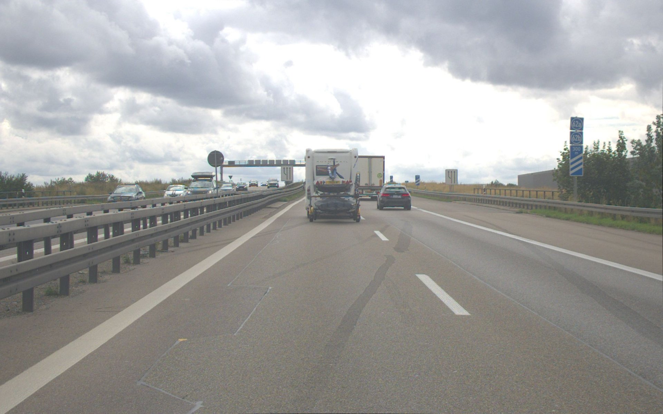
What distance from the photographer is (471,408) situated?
802 centimetres

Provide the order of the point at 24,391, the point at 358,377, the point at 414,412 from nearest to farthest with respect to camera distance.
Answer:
the point at 414,412, the point at 24,391, the point at 358,377

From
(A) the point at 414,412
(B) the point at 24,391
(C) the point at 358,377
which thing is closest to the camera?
(A) the point at 414,412

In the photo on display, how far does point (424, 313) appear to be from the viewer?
13565 millimetres

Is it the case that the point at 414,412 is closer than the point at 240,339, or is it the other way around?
the point at 414,412

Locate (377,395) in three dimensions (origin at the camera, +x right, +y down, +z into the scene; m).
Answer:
(0.35, 1.37, 8.44)

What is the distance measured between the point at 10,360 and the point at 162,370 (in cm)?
142

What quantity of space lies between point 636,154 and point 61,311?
181 ft

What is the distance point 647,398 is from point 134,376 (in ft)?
12.7

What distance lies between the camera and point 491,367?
9726 mm

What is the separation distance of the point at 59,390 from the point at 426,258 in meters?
15.1

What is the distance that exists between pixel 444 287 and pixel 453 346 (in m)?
5.91

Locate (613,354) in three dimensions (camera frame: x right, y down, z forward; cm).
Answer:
(254, 135, 1057)

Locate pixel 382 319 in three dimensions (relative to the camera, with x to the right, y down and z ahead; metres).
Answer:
(0.59, 1.28, 13.04)

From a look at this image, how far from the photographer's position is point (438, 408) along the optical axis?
796 centimetres

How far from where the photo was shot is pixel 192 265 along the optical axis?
843 inches

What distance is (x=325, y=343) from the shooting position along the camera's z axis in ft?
36.6

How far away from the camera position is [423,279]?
18.3 meters

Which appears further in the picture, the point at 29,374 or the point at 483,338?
the point at 483,338

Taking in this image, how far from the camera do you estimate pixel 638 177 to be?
6563cm

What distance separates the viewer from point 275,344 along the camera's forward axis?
1097 centimetres

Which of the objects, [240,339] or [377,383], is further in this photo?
[240,339]

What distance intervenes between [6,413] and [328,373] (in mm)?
2793
